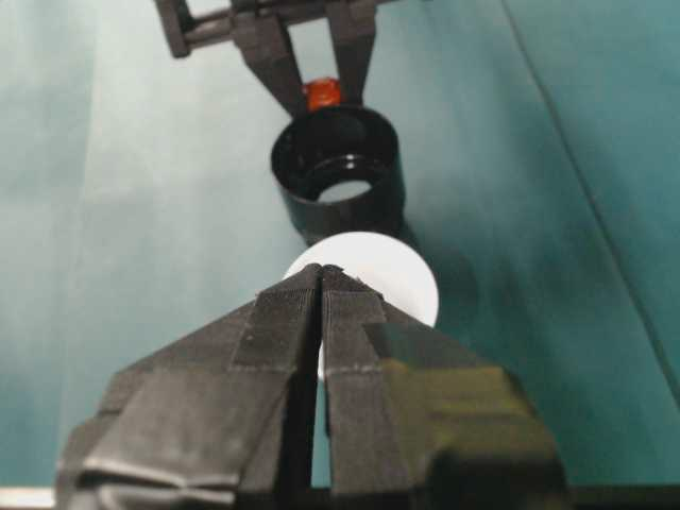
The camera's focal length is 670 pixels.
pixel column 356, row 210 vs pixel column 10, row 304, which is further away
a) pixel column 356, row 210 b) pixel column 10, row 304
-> b
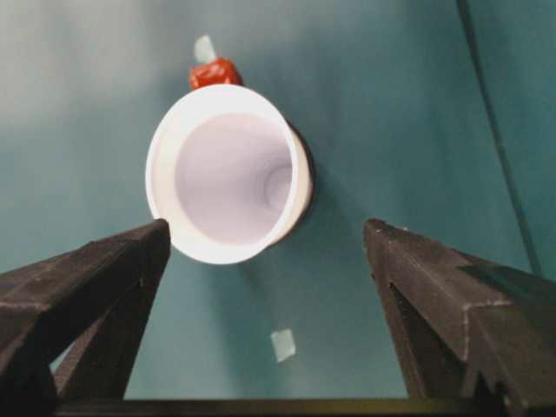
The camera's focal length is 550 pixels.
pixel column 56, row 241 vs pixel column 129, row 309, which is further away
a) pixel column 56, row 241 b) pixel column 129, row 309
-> a
